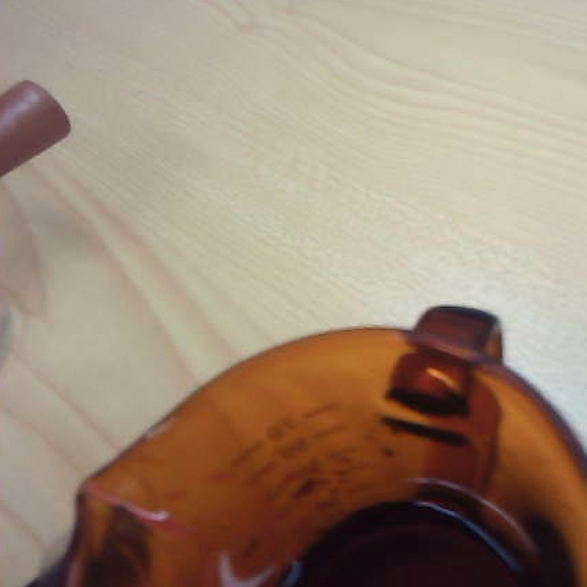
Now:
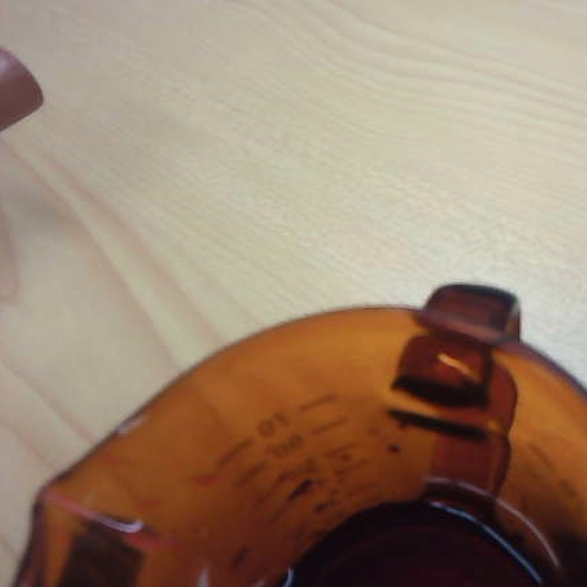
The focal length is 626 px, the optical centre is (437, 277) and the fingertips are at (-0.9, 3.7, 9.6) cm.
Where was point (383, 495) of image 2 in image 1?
[379, 494]
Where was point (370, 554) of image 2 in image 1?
[367, 548]
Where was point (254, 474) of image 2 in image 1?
[264, 473]
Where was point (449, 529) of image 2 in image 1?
[438, 527]
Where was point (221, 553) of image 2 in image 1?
[234, 543]
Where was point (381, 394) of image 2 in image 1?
[377, 403]
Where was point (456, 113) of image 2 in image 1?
[454, 141]
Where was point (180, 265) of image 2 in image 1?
[195, 282]
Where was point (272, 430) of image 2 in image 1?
[280, 435]
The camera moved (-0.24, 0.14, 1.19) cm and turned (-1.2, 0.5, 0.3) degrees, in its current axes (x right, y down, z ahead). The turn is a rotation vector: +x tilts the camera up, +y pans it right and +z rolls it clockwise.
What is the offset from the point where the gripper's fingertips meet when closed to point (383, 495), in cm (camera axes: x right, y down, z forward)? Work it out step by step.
Same point in image 1: (379, 494)
Lens distortion: small
Without the rotation = (379, 494) rotated by (1.2, -0.5, -0.3) degrees = (375, 480)
Parallax in y = 480 - 495 = -15 px
Pixels from centre = 480 - 277 = 203 px
Depth = (focal length * move down - pixels from centre * move ahead) / parallax = (626 * 0.14 - 203 * 1.19) / (-15) = (87.64 - 241.57) / (-15) = -153.93 / (-15) = 10.3 cm
Right of the camera = (x - centre x) * depth / focal length = (383 - 437) * 10.3 / 626 = -0.9 cm
Down from the camera = (y - centre y) * depth / focal length = (495 - 277) * 10.3 / 626 = 3.6 cm
From the fingertips = (right, down, depth) - fingertips = (-0.9, 3.6, 10.3) - (-0.9, 3.7, 9.6) = (0.0, -0.1, 0.7) cm
Would the fingertips close on that exact spot? maybe
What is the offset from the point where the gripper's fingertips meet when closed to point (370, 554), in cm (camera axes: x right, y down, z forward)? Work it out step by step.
Same point in image 1: (367, 548)
Lens distortion: small
Without the rotation = (367, 548) rotated by (1.2, -0.5, -0.3) degrees = (363, 533)
Parallax in y = 533 - 554 = -21 px
Pixels from centre = 533 - 277 = 256 px
Depth = (focal length * move down - pixels from centre * move ahead) / parallax = (626 * 0.14 - 256 * 1.19) / (-21) = (87.64 - 304.64) / (-21) = -217 / (-21) = 10.3 cm
Right of the camera = (x - centre x) * depth / focal length = (370 - 437) * 10.3 / 626 = -1.1 cm
Down from the camera = (y - centre y) * depth / focal length = (554 - 277) * 10.3 / 626 = 4.6 cm
From the fingertips = (right, down, depth) - fingertips = (-1.1, 4.6, 10.3) - (-0.9, 3.7, 9.6) = (-0.2, 0.9, 0.7) cm
Would the fingertips close on that exact spot? maybe
